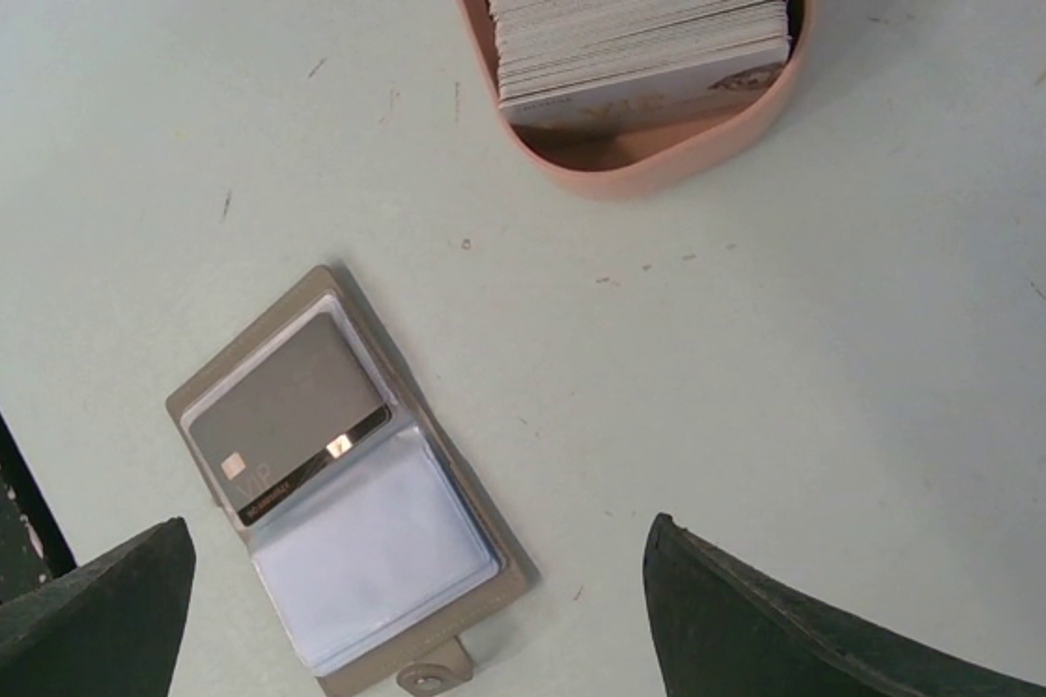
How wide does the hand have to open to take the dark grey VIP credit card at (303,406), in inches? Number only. 2.1
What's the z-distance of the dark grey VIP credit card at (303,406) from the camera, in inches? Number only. 13.3
